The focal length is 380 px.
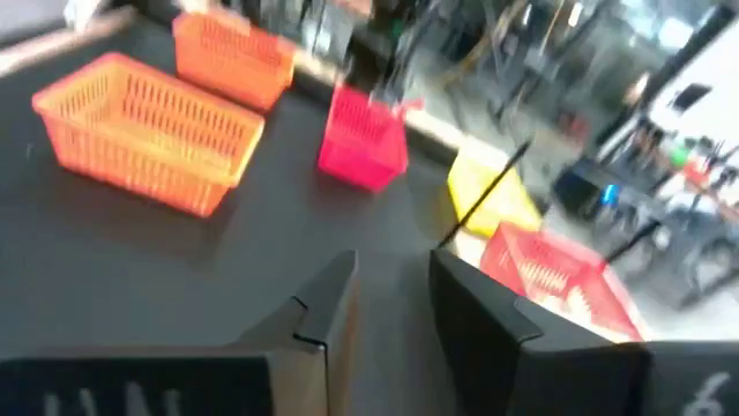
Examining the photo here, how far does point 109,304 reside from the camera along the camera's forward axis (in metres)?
0.250

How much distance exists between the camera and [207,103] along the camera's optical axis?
37.6 centimetres

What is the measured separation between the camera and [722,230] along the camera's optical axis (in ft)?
8.697

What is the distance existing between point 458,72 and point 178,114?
13.185 ft

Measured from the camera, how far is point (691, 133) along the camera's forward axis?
3.035m

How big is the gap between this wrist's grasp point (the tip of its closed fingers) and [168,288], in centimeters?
23.7

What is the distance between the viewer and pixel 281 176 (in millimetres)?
443

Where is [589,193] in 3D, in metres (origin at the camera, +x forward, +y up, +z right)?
(3.217, 0.134, 1.896)

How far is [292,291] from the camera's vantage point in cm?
33.0

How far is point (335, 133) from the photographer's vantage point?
22.49 inches

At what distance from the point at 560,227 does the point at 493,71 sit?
1816mm

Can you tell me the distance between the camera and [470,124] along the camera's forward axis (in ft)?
11.574

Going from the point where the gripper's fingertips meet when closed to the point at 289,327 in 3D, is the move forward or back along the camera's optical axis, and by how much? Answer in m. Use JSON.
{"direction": "back", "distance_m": 0.045}

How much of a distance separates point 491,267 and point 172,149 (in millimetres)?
351

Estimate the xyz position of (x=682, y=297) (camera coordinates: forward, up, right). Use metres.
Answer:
(2.973, -0.707, 2.509)

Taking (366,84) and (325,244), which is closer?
(325,244)

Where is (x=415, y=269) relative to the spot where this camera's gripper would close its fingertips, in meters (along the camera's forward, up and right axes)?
(0.324, -0.051, 0.042)

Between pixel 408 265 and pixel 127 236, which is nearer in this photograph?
pixel 127 236

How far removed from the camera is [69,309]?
0.779 ft

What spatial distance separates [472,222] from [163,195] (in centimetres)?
39.8

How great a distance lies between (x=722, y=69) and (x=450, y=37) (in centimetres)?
232.6

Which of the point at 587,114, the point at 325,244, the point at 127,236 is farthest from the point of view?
the point at 587,114

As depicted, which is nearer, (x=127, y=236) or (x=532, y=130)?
(x=127, y=236)

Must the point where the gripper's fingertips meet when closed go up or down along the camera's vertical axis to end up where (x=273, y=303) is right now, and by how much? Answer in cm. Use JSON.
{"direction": "down", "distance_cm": 6.0}

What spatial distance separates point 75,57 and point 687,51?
14.840 ft

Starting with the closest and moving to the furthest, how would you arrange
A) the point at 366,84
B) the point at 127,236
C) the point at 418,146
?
the point at 127,236, the point at 366,84, the point at 418,146

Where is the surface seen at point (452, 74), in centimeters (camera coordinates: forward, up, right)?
(401.5, 144.0, 88.5)
